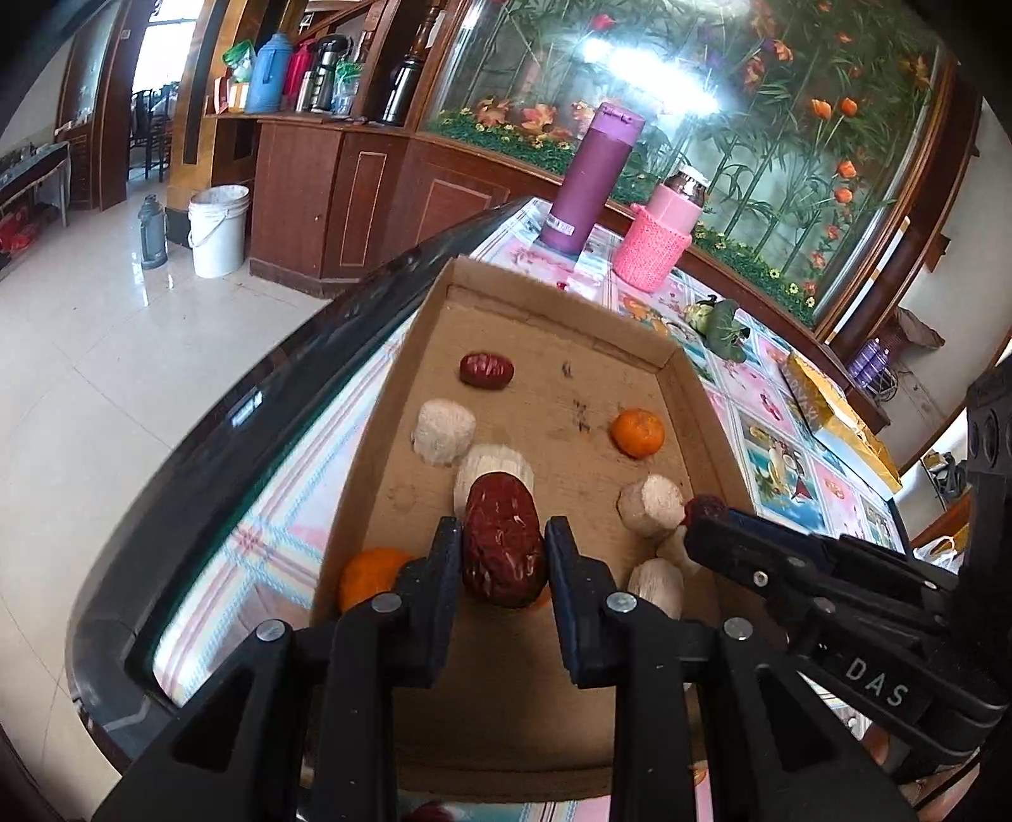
- If the fingers spread to 50mm, is the large red date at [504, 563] too wide for them?
- no
- vertically in the picture, does the cardboard tray at [504, 729] go down or up to reach the large red date?
- up
